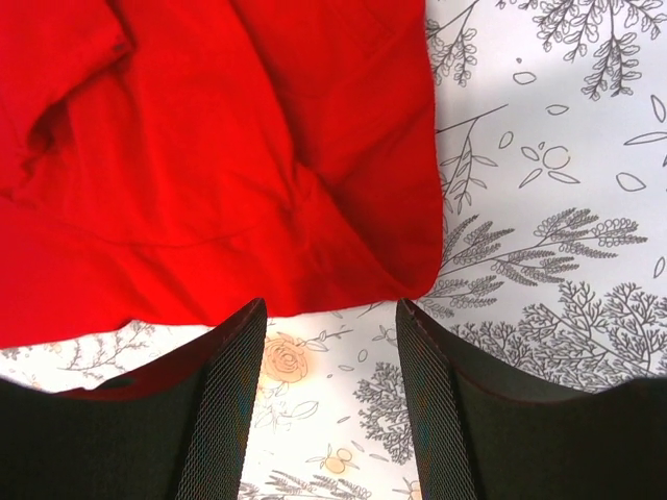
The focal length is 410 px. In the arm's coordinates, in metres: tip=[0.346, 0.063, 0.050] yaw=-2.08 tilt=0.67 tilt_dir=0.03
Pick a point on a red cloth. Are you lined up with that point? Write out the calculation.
Red cloth: at (212, 155)
Going straight down, the gripper lands at: (357, 279)
Offset right in the image ≈ -0.069 m
Offset up in the image ≈ 0.050 m
Image right, in the arm's axes = (cos(yaw), sin(yaw)) = (cos(-2.08), sin(-2.08)) = (-0.487, -0.873)
Image up, in the arm's axes = (-sin(yaw), cos(yaw)) = (0.873, -0.487)
Move = offset right · image right + offset up · image up = -0.069 · (-0.487, -0.873) + 0.050 · (0.873, -0.487) = (0.077, 0.036) m
Target = tip + move = (0.346, 0.063) + (0.077, 0.036) = (0.423, 0.099) m
Distance to move = √(0.077² + 0.036²) = 0.085 m
Lined up (within 0.02 m)? 0.085 ≥ 0.02, so no
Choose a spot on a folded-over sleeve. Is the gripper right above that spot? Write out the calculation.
Folded-over sleeve: at (56, 44)
Going straight down, the gripper lands at: (357, 279)
Offset right in the image ≈ -0.134 m
Offset up in the image ≈ 0.098 m
Image right, in the arm's axes = (cos(yaw), sin(yaw)) = (cos(-2.08), sin(-2.08)) = (-0.487, -0.873)
Image up, in the arm's axes = (-sin(yaw), cos(yaw)) = (0.873, -0.487)
Move = offset right · image right + offset up · image up = -0.134 · (-0.487, -0.873) + 0.098 · (0.873, -0.487) = (0.151, 0.069) m
Target = tip + move = (0.346, 0.063) + (0.151, 0.069) = (0.497, 0.132) m
Distance to move = √(0.151² + 0.069²) = 0.166 m
Lined up (within 0.02 m)? 0.166 ≥ 0.02, so no
